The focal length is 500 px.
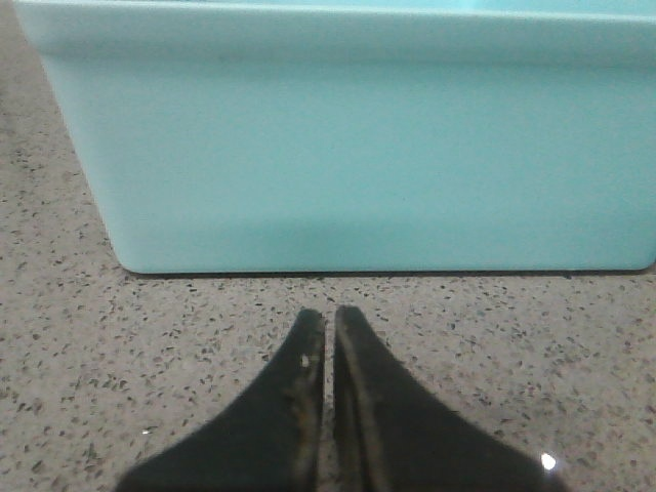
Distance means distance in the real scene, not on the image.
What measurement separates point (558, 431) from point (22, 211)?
22.6 centimetres

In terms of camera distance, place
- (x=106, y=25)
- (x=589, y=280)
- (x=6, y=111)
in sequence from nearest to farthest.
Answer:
(x=106, y=25) < (x=589, y=280) < (x=6, y=111)

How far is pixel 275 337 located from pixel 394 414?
0.355 feet

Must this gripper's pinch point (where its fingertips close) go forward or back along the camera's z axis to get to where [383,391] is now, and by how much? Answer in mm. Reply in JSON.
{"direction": "back", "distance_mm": 40}

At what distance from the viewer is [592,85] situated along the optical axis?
15.4cm

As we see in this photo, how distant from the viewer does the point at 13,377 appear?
0.155 meters

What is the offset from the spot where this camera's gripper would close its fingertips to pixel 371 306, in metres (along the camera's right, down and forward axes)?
(0.016, -0.003, 0.071)

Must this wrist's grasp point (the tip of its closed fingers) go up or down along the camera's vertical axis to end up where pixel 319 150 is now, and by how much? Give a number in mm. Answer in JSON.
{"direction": "up", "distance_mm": 57}

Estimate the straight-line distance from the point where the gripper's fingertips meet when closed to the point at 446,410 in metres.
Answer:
0.048

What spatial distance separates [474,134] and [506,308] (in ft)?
0.229

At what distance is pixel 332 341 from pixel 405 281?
0.337 ft

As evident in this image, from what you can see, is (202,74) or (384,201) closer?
(202,74)

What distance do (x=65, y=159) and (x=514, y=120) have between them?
221mm

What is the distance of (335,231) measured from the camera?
0.182 meters

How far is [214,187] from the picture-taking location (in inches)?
6.54

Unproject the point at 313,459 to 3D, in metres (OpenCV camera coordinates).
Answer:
(-0.002, 0.026, 0.057)

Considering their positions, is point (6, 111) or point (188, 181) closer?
point (188, 181)

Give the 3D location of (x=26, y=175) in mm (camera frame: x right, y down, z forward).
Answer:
(-148, -24, 249)

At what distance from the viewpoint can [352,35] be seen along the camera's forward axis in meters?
0.139

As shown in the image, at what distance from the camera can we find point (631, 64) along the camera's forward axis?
150mm

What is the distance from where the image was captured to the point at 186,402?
15.1cm

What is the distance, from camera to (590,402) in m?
0.159

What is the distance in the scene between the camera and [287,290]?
0.191 metres

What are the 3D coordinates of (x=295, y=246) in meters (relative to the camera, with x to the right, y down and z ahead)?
(-0.012, 0.008, 0.186)

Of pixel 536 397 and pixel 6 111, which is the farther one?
pixel 6 111

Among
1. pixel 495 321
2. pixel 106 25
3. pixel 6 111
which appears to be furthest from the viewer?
pixel 6 111

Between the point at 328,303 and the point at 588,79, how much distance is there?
0.367ft
